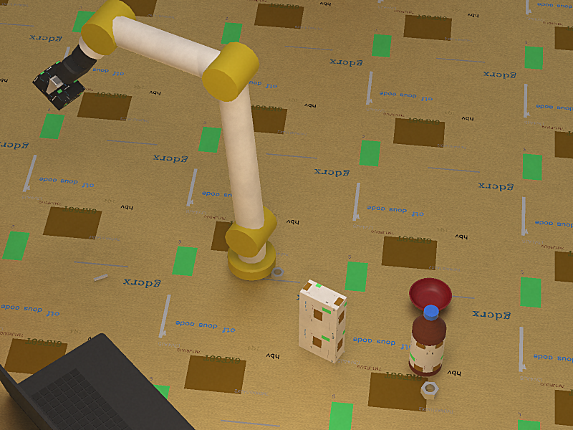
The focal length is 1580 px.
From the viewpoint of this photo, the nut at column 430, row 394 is 3.25 metres away.
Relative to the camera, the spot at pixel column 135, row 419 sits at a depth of 3.21 metres.
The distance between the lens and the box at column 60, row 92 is 3.38 metres.
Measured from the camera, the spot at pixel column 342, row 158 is 3.72 metres away.
